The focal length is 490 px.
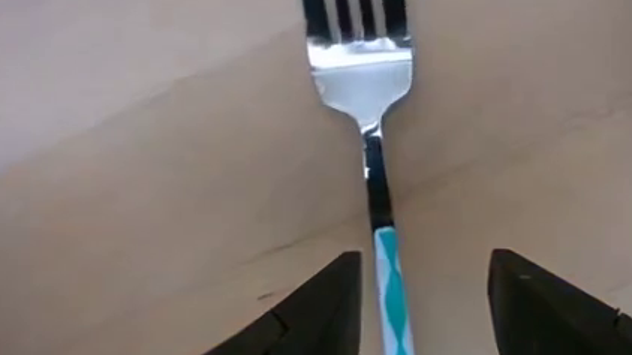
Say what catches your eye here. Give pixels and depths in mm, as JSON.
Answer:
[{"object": "silver fork", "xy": [361, 62], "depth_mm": 113}, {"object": "teal-and-white handle", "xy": [393, 304], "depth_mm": 122}]

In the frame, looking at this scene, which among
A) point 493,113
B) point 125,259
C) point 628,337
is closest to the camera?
point 628,337

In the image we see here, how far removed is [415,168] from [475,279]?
0.033m

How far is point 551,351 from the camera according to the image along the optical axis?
0.219ft

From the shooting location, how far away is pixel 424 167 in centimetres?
11.6

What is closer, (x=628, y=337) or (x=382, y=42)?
(x=628, y=337)

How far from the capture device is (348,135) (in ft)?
0.384

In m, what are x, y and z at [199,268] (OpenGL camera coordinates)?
(-0.030, -0.024, -0.129)

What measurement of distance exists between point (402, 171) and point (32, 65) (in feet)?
0.303

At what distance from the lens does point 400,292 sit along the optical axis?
0.122 meters

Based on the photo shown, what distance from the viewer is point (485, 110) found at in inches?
4.39

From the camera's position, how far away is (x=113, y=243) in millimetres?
131

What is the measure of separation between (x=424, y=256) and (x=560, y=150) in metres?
0.042

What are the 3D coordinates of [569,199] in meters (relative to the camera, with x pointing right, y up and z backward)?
(0.063, -0.006, -0.113)

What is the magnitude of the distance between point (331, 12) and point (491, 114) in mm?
44

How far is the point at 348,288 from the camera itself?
0.288 ft

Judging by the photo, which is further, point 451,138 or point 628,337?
point 451,138

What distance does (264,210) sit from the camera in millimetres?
124
